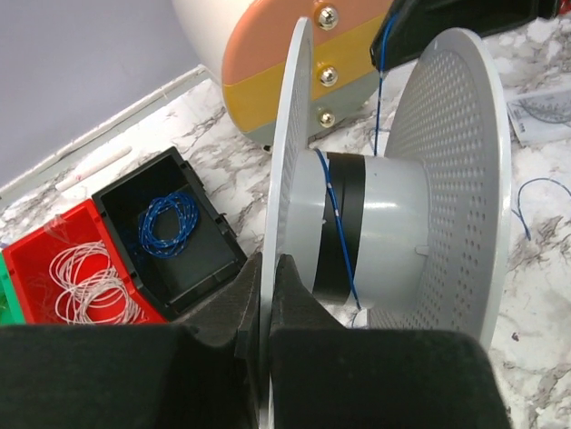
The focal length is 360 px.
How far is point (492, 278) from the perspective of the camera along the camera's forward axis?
0.332 feet

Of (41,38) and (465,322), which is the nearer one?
(465,322)

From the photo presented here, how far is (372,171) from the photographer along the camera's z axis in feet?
0.532

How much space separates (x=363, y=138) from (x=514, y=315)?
299 millimetres

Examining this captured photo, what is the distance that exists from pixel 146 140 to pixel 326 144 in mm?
280

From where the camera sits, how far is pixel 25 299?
1.310 feet

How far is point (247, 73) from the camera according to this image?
352mm

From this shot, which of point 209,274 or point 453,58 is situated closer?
point 453,58

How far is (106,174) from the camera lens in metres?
0.543

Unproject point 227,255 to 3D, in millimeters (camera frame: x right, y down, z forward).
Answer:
(-77, 55, 471)

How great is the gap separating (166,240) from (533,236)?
0.479 metres

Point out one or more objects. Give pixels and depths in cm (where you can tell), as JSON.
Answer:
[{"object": "grey perforated spool", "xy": [453, 177], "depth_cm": 13.1}, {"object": "cable", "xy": [339, 224]}]

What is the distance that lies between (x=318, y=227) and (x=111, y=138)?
0.522m

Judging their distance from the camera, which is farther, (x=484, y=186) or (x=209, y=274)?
(x=209, y=274)

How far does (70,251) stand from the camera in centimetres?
47.5

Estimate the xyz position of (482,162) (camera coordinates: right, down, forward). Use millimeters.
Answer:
(61, -16, 110)

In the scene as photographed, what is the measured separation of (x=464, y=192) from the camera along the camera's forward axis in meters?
0.121

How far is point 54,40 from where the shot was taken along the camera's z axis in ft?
1.477
